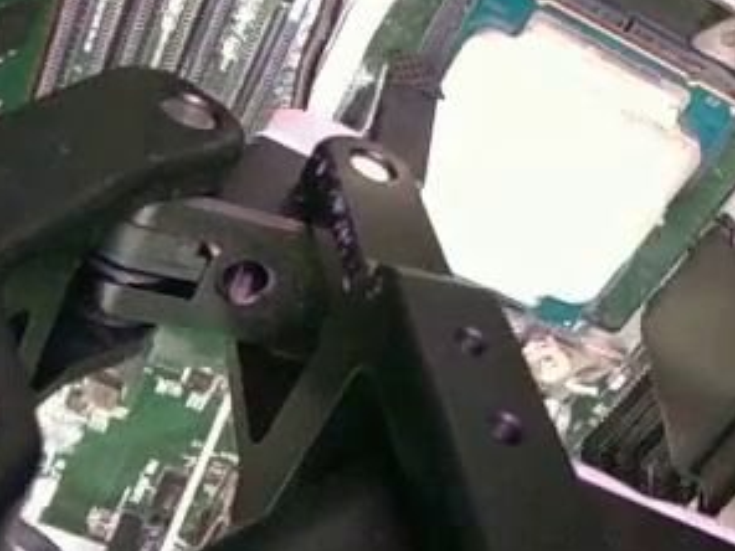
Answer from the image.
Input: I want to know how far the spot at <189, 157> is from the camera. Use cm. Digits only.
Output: 9.9
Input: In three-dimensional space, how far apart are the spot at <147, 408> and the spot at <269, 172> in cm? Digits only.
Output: 11.2
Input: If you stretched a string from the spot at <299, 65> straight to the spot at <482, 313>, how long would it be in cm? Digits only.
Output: 8.1
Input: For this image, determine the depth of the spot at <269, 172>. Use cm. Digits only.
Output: 11.3
